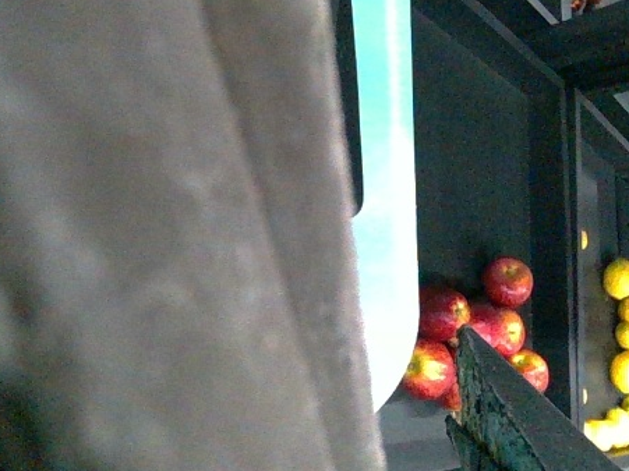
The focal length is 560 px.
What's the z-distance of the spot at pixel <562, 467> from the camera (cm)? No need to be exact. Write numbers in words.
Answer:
six centimetres
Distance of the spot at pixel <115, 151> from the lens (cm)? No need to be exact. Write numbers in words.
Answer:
six centimetres
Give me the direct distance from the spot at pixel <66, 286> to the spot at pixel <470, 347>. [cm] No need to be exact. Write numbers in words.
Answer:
six centimetres
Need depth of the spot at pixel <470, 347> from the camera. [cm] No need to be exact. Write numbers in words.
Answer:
nine centimetres
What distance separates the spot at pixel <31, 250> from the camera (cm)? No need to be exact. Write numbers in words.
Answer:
six centimetres
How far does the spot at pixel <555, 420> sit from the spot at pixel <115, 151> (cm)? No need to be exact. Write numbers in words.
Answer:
six centimetres
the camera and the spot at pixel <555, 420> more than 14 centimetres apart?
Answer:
no
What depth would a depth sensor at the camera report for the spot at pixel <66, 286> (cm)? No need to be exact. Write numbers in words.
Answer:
six centimetres
